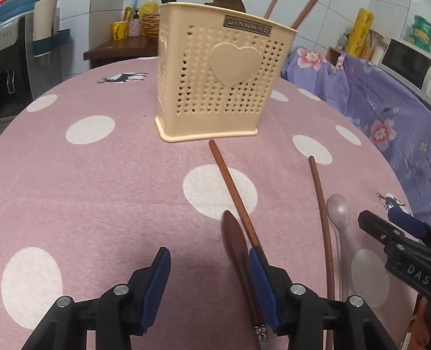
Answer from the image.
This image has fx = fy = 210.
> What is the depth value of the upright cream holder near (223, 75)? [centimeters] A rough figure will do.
19 centimeters
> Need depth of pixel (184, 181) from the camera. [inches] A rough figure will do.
8 inches
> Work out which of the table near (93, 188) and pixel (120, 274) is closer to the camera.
pixel (120, 274)
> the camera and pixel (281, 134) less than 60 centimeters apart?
yes
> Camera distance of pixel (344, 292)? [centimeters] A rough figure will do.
14 centimeters
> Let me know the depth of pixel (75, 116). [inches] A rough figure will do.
10 inches
